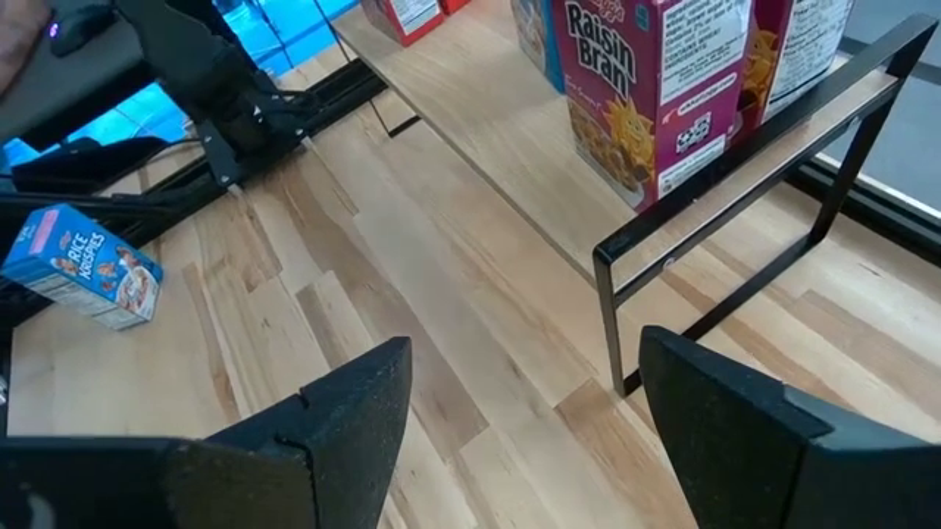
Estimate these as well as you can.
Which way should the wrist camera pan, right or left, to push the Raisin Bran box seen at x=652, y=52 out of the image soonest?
left
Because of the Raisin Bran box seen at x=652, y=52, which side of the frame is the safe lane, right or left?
left
